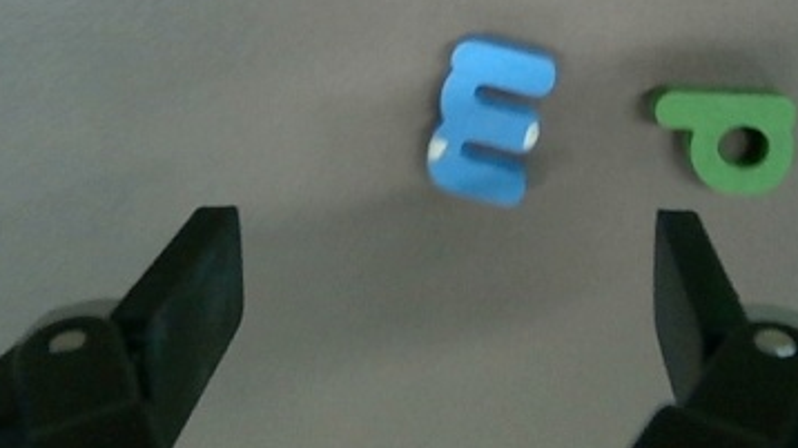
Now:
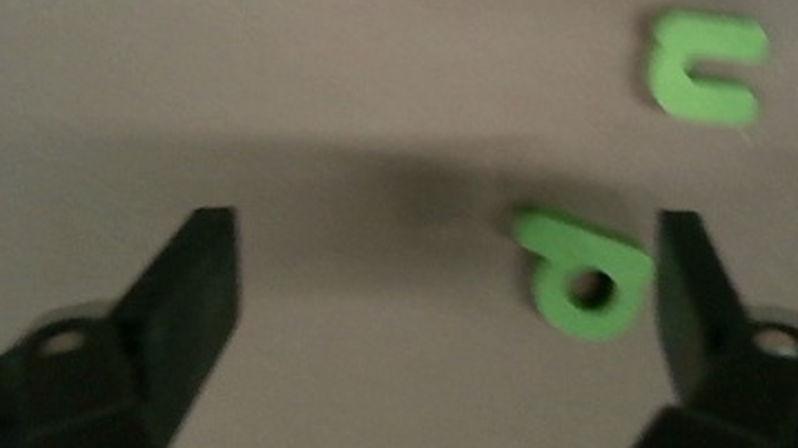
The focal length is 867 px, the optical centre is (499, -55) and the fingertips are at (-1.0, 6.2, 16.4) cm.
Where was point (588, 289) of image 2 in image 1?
[742, 147]
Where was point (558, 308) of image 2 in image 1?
[718, 173]
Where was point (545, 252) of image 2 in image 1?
[689, 126]
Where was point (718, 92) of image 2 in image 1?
out of view
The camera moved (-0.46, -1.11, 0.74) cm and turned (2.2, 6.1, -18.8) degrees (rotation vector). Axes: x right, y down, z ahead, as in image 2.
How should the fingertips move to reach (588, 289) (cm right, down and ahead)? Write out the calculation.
Match in image 1: (742, 147)
Lens distortion: small
With the camera's turn undone = (742, 147) rotated by (-2.2, -6.1, 18.8) degrees = (567, 230)
Shift in y = 230 - 289 = -59 px
Pixels from centre = 230 - (-55) = 285 px
Depth = (focal length · move down - pixels from centre · move ahead) / shift = (867 · (-1.11) - 285 · 0.74) / (-59) = (-962.37 - 210.9) / (-59) = -1173.27 / (-59) = 19.9 cm
Right of the camera = (x - centre x) · depth / focal length = (588 - 499) · 19.9 / 867 = 2.0 cm
Down from the camera = (y - centre y) · depth / focal length = (289 - (-55)) · 19.9 / 867 = 7.9 cm
Offset = (right, down, depth) - fingertips = (2.0, 7.9, 19.9) - (-1.0, 6.2, 16.4) = (3.0, 1.7, 3.5) cm
Would the fingertips close on that exact spot? no
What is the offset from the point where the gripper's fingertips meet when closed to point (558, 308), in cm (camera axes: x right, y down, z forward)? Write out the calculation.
Match in image 1: (718, 173)
Lens distortion: small
With the camera's turn undone = (718, 173) rotated by (-2.2, -6.1, 18.8) degrees = (536, 248)
Shift in y = 248 - 308 = -60 px
Pixels from centre = 248 - (-55) = 303 px
Depth = (focal length · move down - pixels from centre · move ahead) / shift = (867 · (-1.11) - 303 · 0.74) / (-60) = (-962.37 - 224.22) / (-60) = -1186.59 / (-60) = 19.8 cm
Right of the camera = (x - centre x) · depth / focal length = (558 - 499) · 19.8 / 867 = 1.3 cm
Down from the camera = (y - centre y) · depth / focal length = (308 - (-55)) · 19.8 / 867 = 8.3 cm
Offset = (right, down, depth) - fingertips = (1.3, 8.3, 19.8) - (-1.0, 6.2, 16.4) = (2.3, 2.1, 3.4) cm
Would the fingertips close on that exact spot? no
